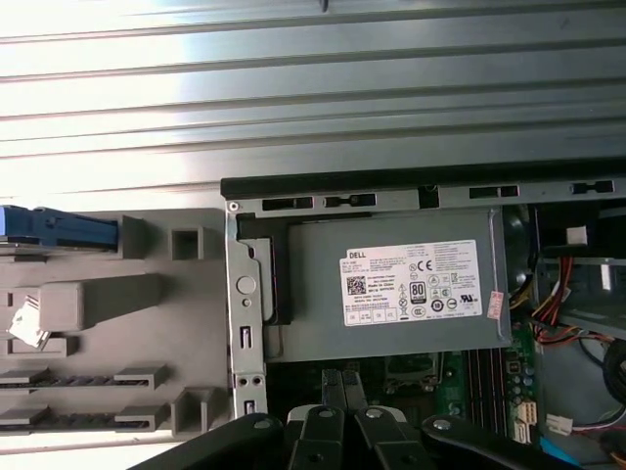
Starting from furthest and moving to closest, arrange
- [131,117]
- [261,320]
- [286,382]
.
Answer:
[131,117], [286,382], [261,320]

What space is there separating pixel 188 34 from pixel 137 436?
396 millimetres

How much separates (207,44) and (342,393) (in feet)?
1.212

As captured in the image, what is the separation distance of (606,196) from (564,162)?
0.097 ft

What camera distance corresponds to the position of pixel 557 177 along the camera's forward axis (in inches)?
8.22

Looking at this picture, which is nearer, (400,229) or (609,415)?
(400,229)

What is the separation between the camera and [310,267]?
0.215 meters

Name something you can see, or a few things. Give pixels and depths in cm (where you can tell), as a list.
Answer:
- grey slotted holder [107,323]
- disk [61,227]: 25.5 cm
- perforated case wall [244,312]: 20.0 cm

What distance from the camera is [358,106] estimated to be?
38.2cm

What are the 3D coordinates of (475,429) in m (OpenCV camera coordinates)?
(0.043, 0.050, 0.102)

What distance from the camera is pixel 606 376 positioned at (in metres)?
0.323

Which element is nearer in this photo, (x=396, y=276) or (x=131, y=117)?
(x=396, y=276)

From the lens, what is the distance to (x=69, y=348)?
1.170 ft

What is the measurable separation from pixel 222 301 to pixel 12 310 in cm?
19.6

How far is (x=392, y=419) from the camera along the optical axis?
107mm

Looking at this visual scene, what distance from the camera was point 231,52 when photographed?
1.256 feet

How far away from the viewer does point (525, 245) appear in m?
0.364

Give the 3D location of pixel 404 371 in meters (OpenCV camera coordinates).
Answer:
(0.082, 0.118, 0.345)
